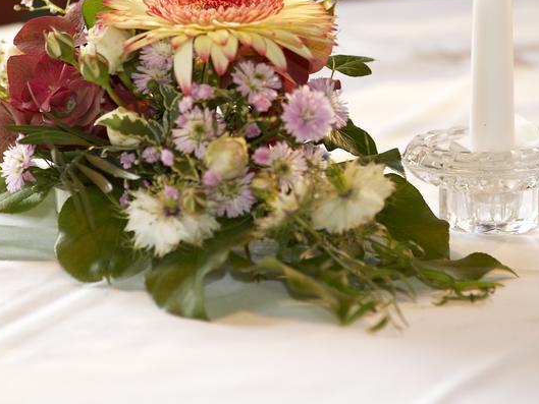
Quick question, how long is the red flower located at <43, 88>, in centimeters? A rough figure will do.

7 cm

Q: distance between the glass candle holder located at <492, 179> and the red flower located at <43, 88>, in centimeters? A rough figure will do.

22 cm

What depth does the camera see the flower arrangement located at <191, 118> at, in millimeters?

833 mm

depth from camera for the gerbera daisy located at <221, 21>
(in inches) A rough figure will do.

33 in

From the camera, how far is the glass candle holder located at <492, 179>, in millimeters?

898 mm

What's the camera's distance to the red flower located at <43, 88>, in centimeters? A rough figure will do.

88 cm

